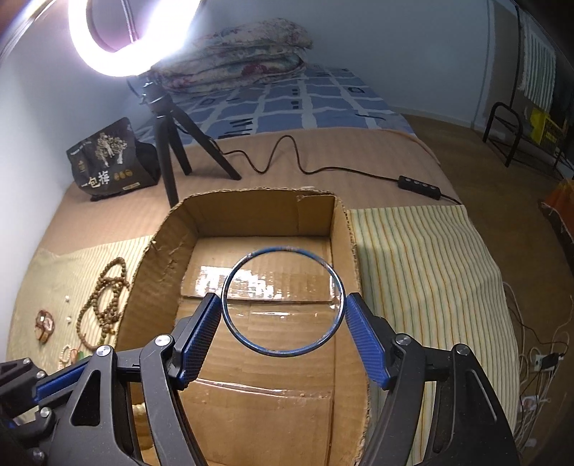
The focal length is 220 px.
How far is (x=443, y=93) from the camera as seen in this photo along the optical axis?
1.01m

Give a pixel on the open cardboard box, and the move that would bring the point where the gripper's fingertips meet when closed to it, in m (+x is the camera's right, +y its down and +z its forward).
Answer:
(157,251), offset (-0.120, -0.024, 0.058)

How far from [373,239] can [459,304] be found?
0.12 metres

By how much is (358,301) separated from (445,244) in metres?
0.19

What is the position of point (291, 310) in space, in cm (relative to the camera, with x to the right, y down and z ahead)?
(0.8, 6.4, 18.9)

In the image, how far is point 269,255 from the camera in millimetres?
226

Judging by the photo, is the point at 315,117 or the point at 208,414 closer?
the point at 208,414

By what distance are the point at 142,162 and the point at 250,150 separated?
20.3 centimetres

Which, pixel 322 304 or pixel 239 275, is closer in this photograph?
pixel 322 304

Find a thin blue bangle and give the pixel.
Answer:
[250, 344]

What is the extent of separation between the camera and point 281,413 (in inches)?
5.23

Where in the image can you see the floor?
[499,221]

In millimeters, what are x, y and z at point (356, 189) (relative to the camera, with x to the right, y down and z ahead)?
(101, -67, 287)

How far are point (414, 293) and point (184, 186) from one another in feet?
1.21

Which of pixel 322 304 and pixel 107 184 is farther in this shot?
pixel 107 184

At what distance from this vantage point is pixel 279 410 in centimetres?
13.5

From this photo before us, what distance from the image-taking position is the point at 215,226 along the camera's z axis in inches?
9.38

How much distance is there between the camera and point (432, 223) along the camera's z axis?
0.23 meters

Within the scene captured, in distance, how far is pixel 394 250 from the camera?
0.705ft

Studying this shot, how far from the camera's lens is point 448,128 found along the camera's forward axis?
1.12 meters
